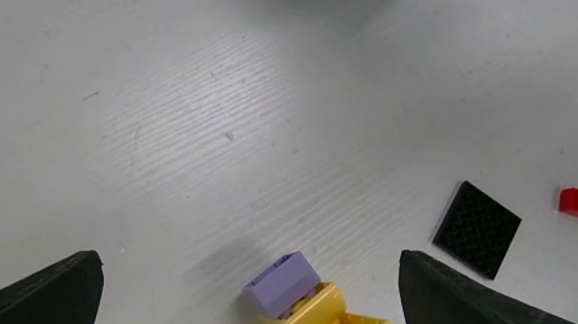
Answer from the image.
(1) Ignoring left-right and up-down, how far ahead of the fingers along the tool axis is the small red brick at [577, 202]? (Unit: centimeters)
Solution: 13.2 cm
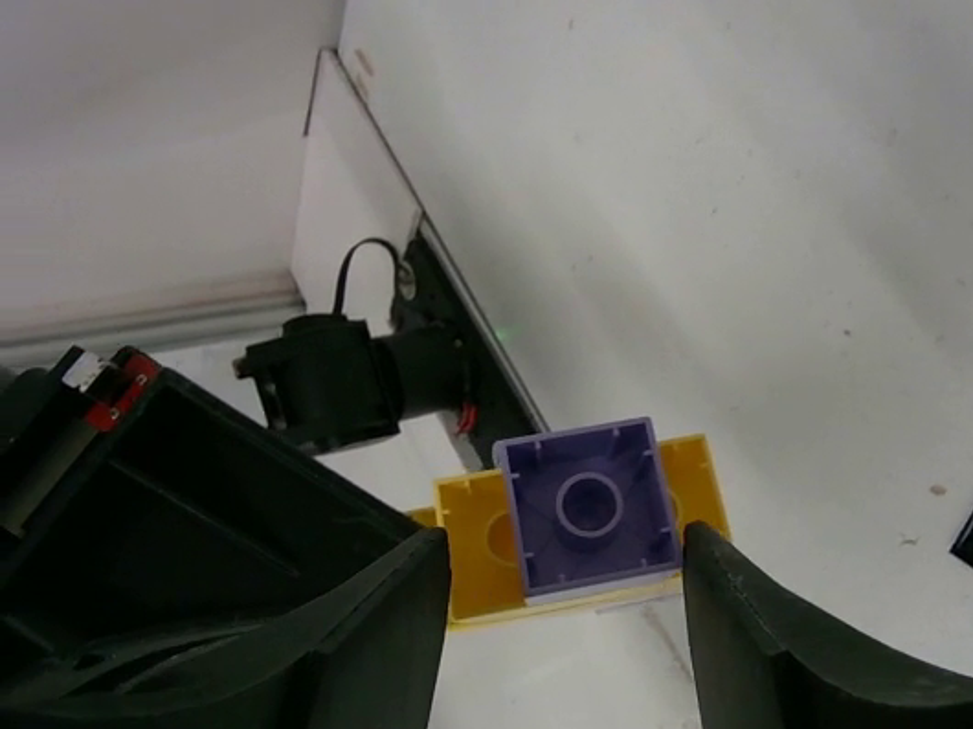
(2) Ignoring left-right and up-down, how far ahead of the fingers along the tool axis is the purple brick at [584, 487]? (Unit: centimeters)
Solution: 0.9 cm
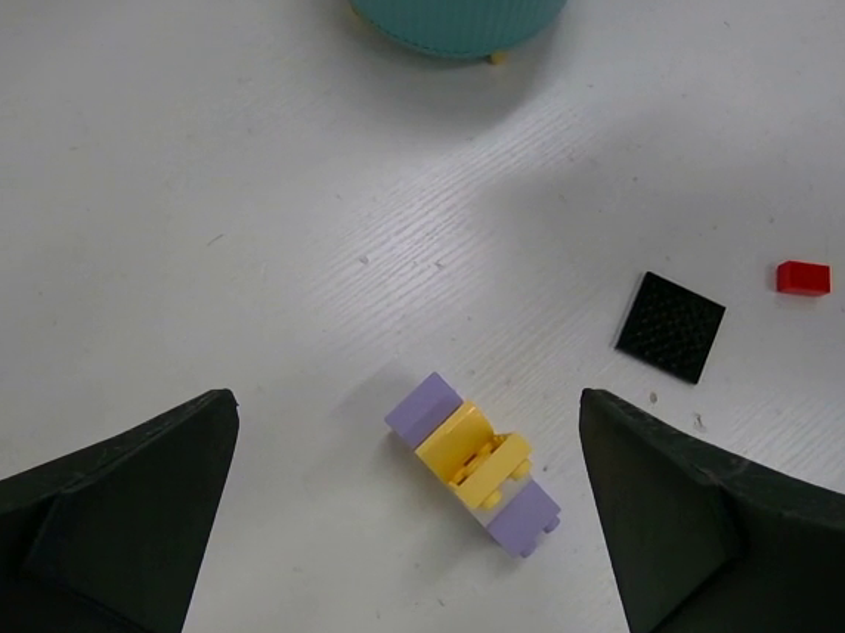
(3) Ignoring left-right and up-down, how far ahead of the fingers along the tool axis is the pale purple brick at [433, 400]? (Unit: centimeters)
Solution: 5.9 cm
